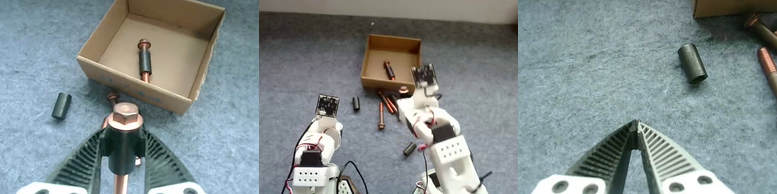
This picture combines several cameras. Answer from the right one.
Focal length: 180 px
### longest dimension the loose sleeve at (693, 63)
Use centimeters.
3.7 cm

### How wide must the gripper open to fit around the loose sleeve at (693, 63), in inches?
0.7 in

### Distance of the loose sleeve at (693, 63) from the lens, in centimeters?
16.4 cm

